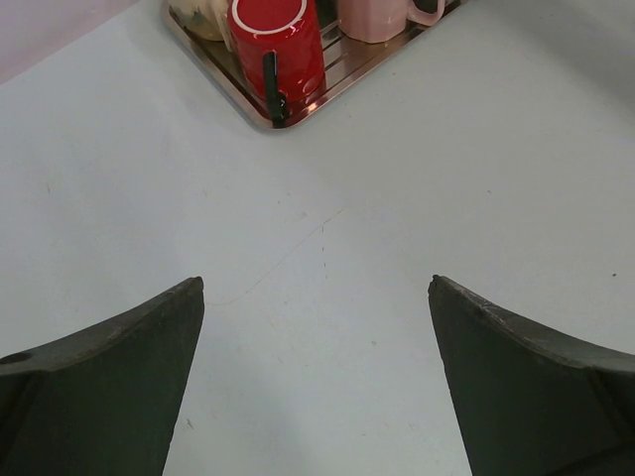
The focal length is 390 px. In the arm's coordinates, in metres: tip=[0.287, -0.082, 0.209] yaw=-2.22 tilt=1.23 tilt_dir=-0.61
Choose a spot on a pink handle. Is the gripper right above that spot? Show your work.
Pink handle: pixel (422, 20)
Spot straight below the gripper: (343, 340)
Error right in the picture ≈ 0.095 m
Error up in the picture ≈ 0.333 m
Picture right, in the arm's axes = (cos(yaw), sin(yaw)) = (cos(-2.22), sin(-2.22)) = (-0.605, -0.797)
Picture up, in the arm's axes = (-sin(yaw), cos(yaw)) = (0.797, -0.605)
Move = error right × picture right + error up × picture up = 0.095 × (-0.605, -0.797) + 0.333 × (0.797, -0.605) = (0.208, -0.277) m
Goal = tip + move = (0.287, -0.082) + (0.208, -0.277) = (0.495, -0.359) m
Distance to move = √(0.208² + (-0.277)²) = 0.346 m
Lined up (within 0.02 m)? 0.346 ≥ 0.02, so no
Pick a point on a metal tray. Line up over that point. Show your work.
Metal tray: pixel (349, 59)
Spot straight below the gripper: (343, 340)
Error right in the picture ≈ 0.014 m
Error up in the picture ≈ 0.303 m
Picture right, in the arm's axes = (cos(yaw), sin(yaw)) = (cos(-2.22), sin(-2.22)) = (-0.605, -0.797)
Picture up, in the arm's axes = (-sin(yaw), cos(yaw)) = (0.797, -0.605)
Move = error right × picture right + error up × picture up = 0.014 × (-0.605, -0.797) + 0.303 × (0.797, -0.605) = (0.233, -0.194) m
Goal = tip + move = (0.287, -0.082) + (0.233, -0.194) = (0.520, -0.276) m
Distance to move = √(0.233² + (-0.194)²) = 0.303 m
Lined up to begin with (within 0.02 m)? 0.303 ≥ 0.02, so no
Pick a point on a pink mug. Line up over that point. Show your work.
Pink mug: pixel (367, 20)
Spot straight below the gripper: (343, 340)
Error right in the picture ≈ 0.035 m
Error up in the picture ≈ 0.326 m
Picture right, in the arm's axes = (cos(yaw), sin(yaw)) = (cos(-2.22), sin(-2.22)) = (-0.605, -0.797)
Picture up, in the arm's axes = (-sin(yaw), cos(yaw)) = (0.797, -0.605)
Move = error right × picture right + error up × picture up = 0.035 × (-0.605, -0.797) + 0.326 × (0.797, -0.605) = (0.239, -0.225) m
Goal = tip + move = (0.287, -0.082) + (0.239, -0.225) = (0.526, -0.307) m
Distance to move = √(0.239² + (-0.225)²) = 0.328 m
Lined up to begin with (within 0.02 m)? 0.328 ≥ 0.02, so no
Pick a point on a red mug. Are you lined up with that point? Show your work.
Red mug: pixel (274, 32)
Spot straight below the gripper: (343, 340)
Error right in the picture ≈ -0.050 m
Error up in the picture ≈ 0.257 m
Picture right, in the arm's axes = (cos(yaw), sin(yaw)) = (cos(-2.22), sin(-2.22)) = (-0.605, -0.797)
Picture up, in the arm's axes = (-sin(yaw), cos(yaw)) = (0.797, -0.605)
Move = error right × picture right + error up × picture up = -0.050 × (-0.605, -0.797) + 0.257 × (0.797, -0.605) = (0.235, -0.116) m
Goal = tip + move = (0.287, -0.082) + (0.235, -0.116) = (0.522, -0.198) m
Distance to move = √(0.235² + (-0.116)²) = 0.262 m
Lined up (within 0.02 m)? 0.262 ≥ 0.02, so no
